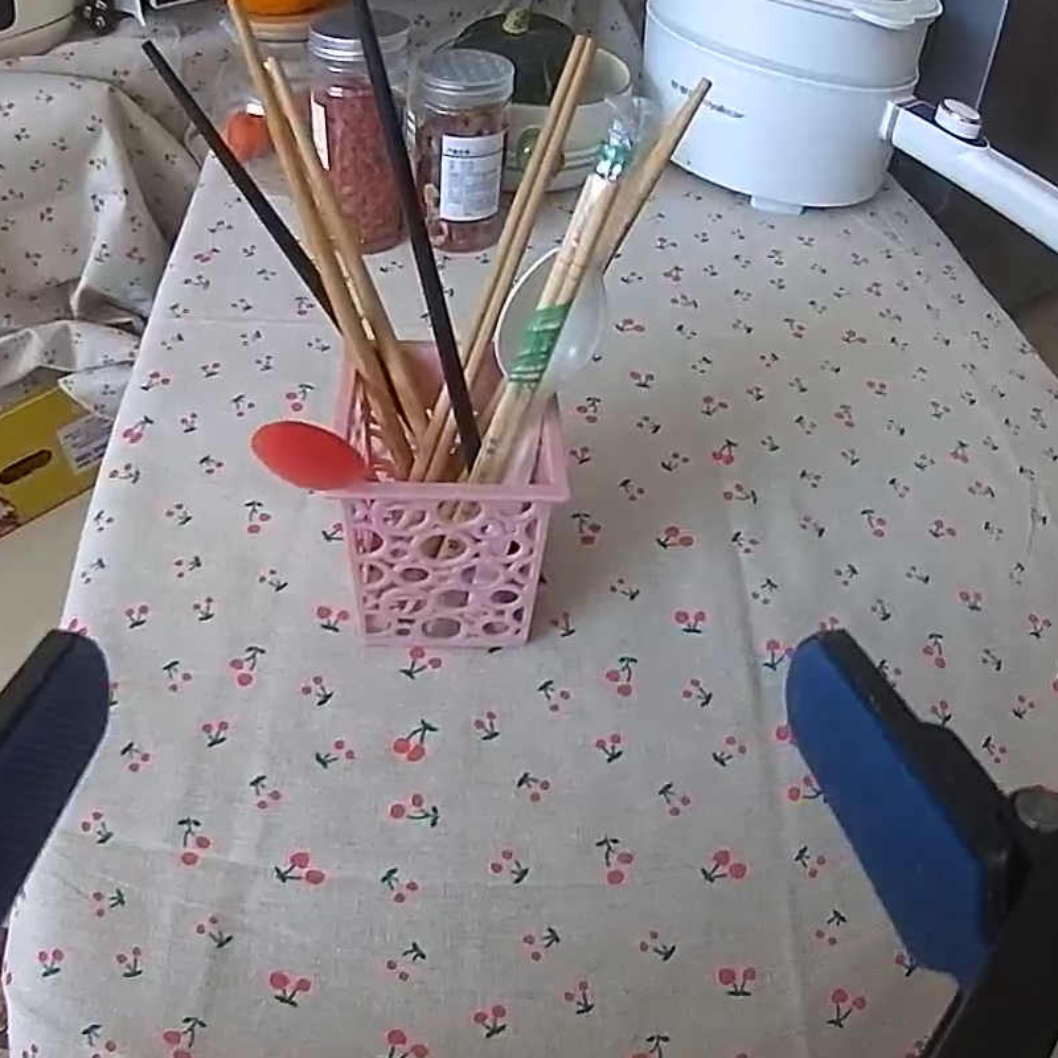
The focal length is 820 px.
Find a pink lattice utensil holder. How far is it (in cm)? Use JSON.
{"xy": [439, 560], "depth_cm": 27.6}
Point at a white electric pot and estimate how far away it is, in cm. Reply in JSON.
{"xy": [799, 40], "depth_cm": 45.9}
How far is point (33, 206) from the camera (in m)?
0.59
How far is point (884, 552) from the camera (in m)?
0.35
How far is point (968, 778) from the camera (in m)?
0.07
